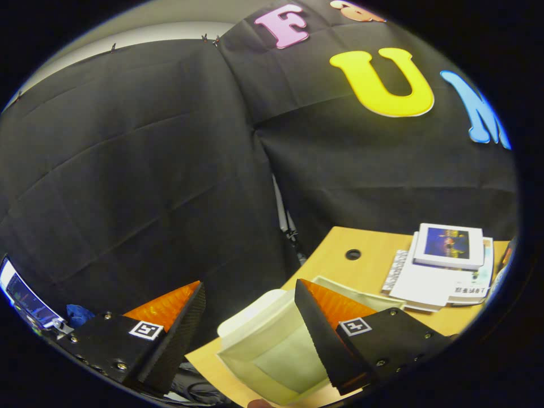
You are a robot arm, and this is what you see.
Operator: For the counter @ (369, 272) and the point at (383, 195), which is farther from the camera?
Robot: The point at (383, 195)
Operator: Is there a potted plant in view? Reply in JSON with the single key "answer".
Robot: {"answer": "no"}
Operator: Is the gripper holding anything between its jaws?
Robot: The jaws are open and nothing appears to be gripped between them.
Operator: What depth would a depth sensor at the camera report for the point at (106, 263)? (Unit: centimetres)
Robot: 45.9cm
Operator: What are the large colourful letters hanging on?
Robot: On the black cloth backdrop
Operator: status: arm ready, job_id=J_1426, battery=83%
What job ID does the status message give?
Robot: The status message gives the job ID as J_1426.
